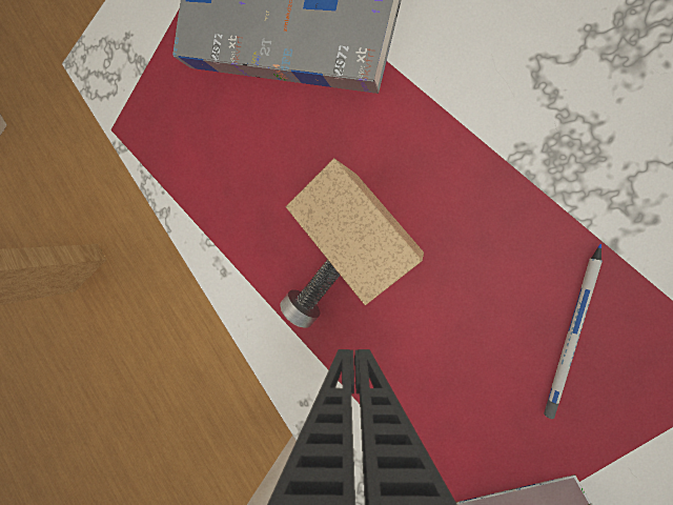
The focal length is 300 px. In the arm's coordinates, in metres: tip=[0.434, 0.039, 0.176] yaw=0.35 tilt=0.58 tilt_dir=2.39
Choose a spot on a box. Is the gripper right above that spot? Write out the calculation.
Box: pixel (354, 230)
Spot straight below the gripper: (393, 286)
Error right in the picture ≈ -0.022 m
Error up in the picture ≈ 0.054 m
Picture right, in the arm's axes = (cos(yaw), sin(yaw)) = (cos(0.35), sin(0.35)) = (0.939, 0.343)
Picture up, in the arm's axes = (-sin(yaw), cos(yaw)) = (-0.343, 0.939)
Move = error right × picture right + error up × picture up = -0.022 × (0.939, 0.343) + 0.054 × (-0.343, 0.939) = (-0.039, 0.043) m
Goal = tip + move = (0.434, 0.039) + (-0.039, 0.043) = (0.395, 0.082) m
Distance to move = √((-0.039)² + 0.043²) = 0.058 m
Lined up (within 0.02 m)? 0.058 ≥ 0.02, so no
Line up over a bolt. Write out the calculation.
Bolt: pixel (310, 296)
Spot straight below the gripper: (393, 286)
Error right in the picture ≈ -0.074 m
Error up in the picture ≈ -0.008 m
Picture right, in the arm's axes = (cos(yaw), sin(yaw)) = (cos(0.35), sin(0.35)) = (0.939, 0.343)
Picture up, in the arm's axes = (-sin(yaw), cos(yaw)) = (-0.343, 0.939)
Move = error right × picture right + error up × picture up = -0.074 × (0.939, 0.343) + (-0.008) × (-0.343, 0.939) = (-0.067, -0.033) m
Goal = tip + move = (0.434, 0.039) + (-0.067, -0.033) = (0.367, 0.006) m
Distance to move = √((-0.067)² + (-0.033)²) = 0.075 m
Lined up before moving (within 0.02 m)? 0.075 ≥ 0.02, so no
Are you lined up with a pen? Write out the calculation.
Pen: pixel (573, 332)
Spot straight below the gripper: (393, 286)
Error right in the picture ≈ 0.143 m
Error up in the picture ≈ -0.026 m
Picture right, in the arm's axes = (cos(yaw), sin(yaw)) = (cos(0.35), sin(0.35)) = (0.939, 0.343)
Picture up, in the arm's axes = (-sin(yaw), cos(yaw)) = (-0.343, 0.939)
Move = error right × picture right + error up × picture up = 0.143 × (0.939, 0.343) + (-0.026) × (-0.343, 0.939) = (0.143, 0.025) m
Goal = tip + move = (0.434, 0.039) + (0.143, 0.025) = (0.577, 0.064) m
Distance to move = √(0.143² + 0.025²) = 0.145 m
Lined up (within 0.02 m)? 0.145 ≥ 0.02, so no
